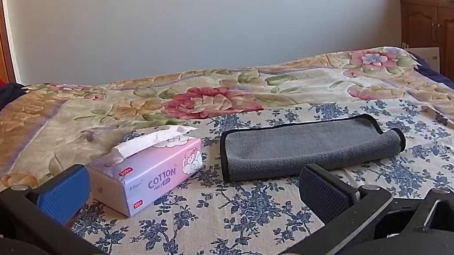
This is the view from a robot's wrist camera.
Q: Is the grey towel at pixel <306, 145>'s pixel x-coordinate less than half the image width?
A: no
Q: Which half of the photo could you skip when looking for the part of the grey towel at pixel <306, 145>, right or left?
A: left
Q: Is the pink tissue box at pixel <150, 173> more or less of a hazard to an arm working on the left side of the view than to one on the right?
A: more
